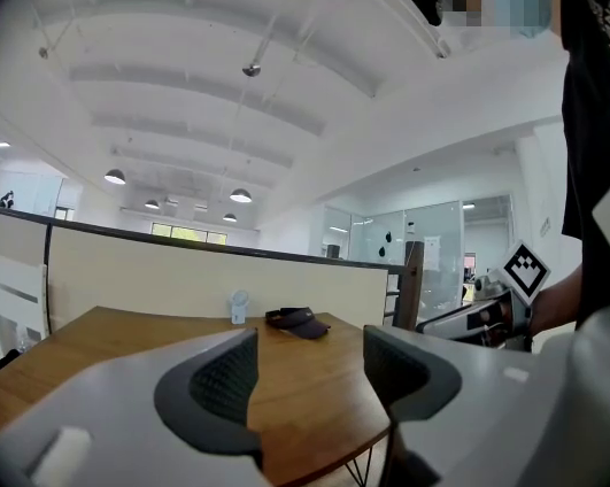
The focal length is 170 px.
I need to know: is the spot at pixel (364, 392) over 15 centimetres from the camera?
yes
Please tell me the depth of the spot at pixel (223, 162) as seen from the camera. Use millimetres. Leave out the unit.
4167
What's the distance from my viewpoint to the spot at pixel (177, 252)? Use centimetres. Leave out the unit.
55.7
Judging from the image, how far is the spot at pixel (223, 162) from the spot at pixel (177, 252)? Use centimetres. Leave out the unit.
455.7
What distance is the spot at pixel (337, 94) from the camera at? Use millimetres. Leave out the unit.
2300
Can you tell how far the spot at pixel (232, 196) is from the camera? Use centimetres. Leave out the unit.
383.2
